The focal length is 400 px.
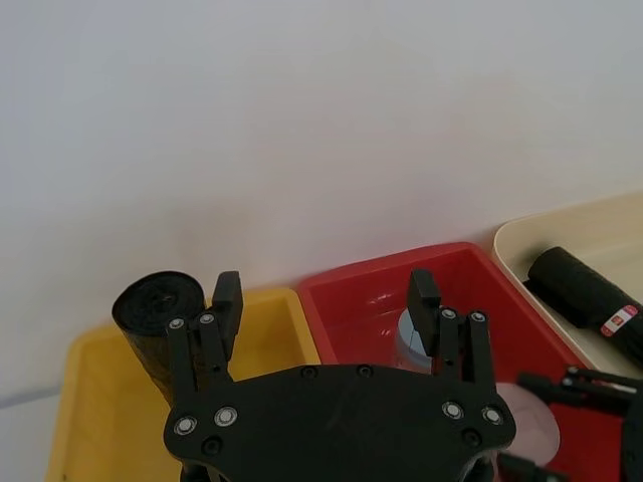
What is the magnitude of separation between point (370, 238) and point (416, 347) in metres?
0.112

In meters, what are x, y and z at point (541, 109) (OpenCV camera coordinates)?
(0.175, -0.101, 0.316)

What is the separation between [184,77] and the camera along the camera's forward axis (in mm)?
228

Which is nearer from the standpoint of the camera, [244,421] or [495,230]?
[244,421]

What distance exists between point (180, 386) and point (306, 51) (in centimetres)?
20.1

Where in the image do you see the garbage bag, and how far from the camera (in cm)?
(585, 295), 38.4 cm

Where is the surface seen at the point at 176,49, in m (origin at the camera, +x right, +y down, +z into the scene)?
(-0.081, -0.103, 0.218)

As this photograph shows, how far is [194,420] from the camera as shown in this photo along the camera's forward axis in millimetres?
97

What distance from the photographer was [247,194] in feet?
0.947

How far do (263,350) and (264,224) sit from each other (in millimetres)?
127

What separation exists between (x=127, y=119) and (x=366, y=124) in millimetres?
154

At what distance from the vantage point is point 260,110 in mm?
253

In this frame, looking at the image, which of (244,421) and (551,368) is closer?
(244,421)

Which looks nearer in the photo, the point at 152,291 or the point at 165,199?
the point at 152,291

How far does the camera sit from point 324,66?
24.8cm

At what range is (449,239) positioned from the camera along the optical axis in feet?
1.249

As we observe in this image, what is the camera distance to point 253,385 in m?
0.106

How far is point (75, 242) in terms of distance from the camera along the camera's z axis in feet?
0.890
